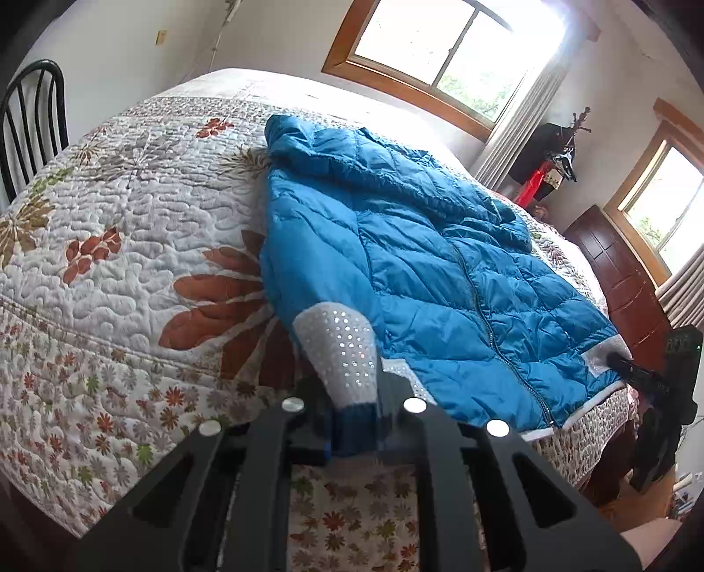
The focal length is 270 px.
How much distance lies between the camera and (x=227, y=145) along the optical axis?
0.347 meters

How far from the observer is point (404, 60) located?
146.2cm

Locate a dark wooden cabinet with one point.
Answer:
(616, 282)

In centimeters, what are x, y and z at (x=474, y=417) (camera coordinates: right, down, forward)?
(8.6, 9.0, 16.3)

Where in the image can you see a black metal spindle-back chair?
[31, 123]

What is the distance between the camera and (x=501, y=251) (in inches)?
14.32

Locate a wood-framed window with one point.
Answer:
[436,49]

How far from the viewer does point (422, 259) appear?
0.270 metres

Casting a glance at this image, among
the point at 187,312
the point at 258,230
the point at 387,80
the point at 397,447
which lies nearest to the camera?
the point at 397,447

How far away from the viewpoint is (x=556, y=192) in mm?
2082

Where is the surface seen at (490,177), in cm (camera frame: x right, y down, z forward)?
(118.7, -98.0, 198.4)

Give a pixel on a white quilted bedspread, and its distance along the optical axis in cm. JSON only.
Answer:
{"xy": [145, 229], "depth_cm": 20.4}

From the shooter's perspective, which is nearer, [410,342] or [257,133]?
[410,342]

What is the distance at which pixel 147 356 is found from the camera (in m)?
0.143

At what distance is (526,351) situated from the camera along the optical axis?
0.243m

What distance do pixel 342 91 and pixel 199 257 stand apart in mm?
1139

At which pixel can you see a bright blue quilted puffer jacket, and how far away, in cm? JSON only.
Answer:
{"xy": [440, 264], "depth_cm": 27.6}

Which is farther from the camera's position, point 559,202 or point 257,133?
point 559,202

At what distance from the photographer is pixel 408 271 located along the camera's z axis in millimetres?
252

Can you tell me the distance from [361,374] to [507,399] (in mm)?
163

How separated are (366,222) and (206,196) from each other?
0.184 metres

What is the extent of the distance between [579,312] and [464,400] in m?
0.276
